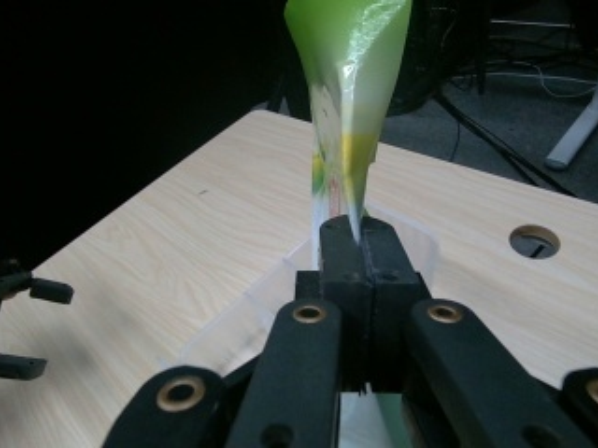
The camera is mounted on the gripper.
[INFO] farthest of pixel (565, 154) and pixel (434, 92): pixel (434, 92)
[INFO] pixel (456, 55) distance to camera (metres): 1.81
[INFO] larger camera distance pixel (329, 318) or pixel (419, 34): pixel (419, 34)
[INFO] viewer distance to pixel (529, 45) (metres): 1.91
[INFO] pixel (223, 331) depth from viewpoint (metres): 0.40
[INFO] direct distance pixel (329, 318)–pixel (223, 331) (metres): 0.35
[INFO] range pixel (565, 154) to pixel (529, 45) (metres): 0.90
